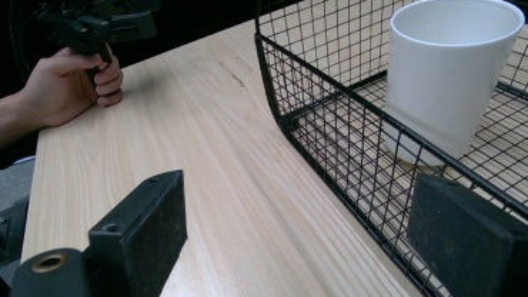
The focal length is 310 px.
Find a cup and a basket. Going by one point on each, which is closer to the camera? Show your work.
Cup: pixel (454, 33), depth ≈ 22.4 cm
Basket: pixel (333, 47), depth ≈ 42.7 cm
Compare the depths: 22.4 < 42.7
Closer to the camera: cup
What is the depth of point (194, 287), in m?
0.22
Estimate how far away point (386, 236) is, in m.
0.22
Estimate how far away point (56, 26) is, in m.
0.33
